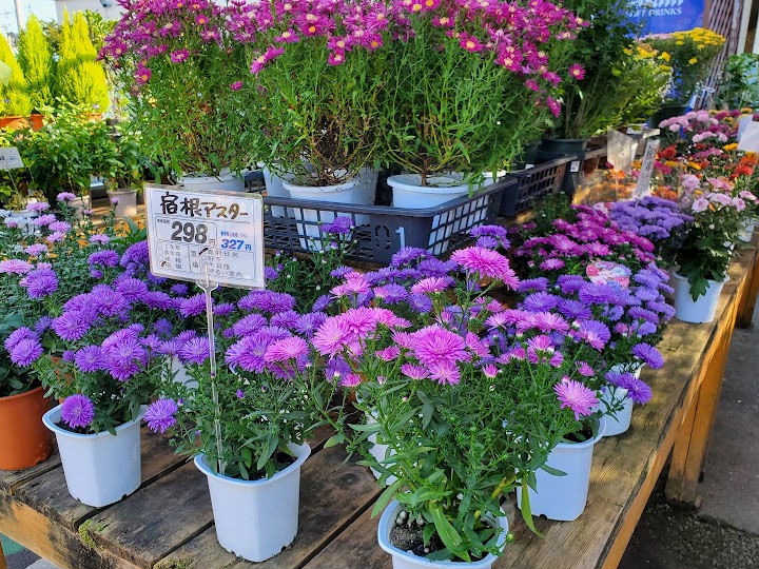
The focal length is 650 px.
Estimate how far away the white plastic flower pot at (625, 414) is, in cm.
115.7
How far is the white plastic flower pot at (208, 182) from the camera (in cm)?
156.8
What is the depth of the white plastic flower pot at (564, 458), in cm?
92.2
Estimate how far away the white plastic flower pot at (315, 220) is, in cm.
142.4
